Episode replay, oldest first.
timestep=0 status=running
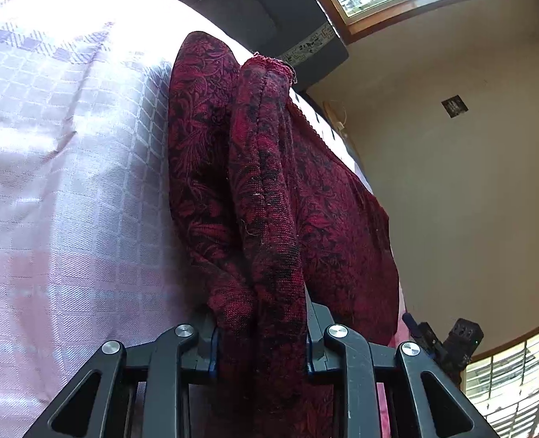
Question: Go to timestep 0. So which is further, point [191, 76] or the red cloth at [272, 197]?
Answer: point [191, 76]

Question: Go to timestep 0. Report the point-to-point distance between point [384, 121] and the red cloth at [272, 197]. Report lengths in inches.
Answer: 81.2

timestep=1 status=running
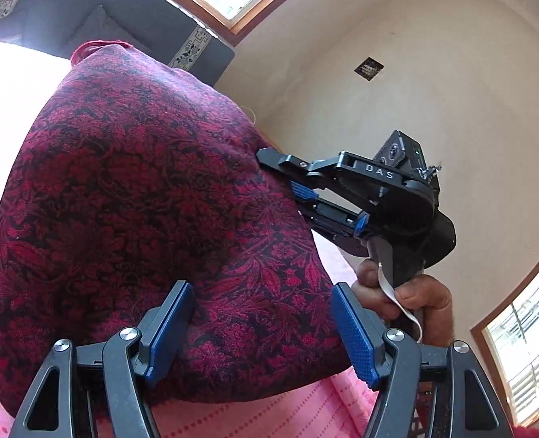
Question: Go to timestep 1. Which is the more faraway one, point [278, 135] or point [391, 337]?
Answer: point [278, 135]

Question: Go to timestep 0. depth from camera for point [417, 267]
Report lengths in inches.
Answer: 60.3

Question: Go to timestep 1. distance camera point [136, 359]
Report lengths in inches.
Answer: 2.6

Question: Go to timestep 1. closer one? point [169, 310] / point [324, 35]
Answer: point [169, 310]

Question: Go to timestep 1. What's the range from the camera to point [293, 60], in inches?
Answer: 64.4

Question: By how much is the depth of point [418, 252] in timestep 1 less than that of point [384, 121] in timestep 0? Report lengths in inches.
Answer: 61.1

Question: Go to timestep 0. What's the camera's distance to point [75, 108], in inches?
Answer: 3.1

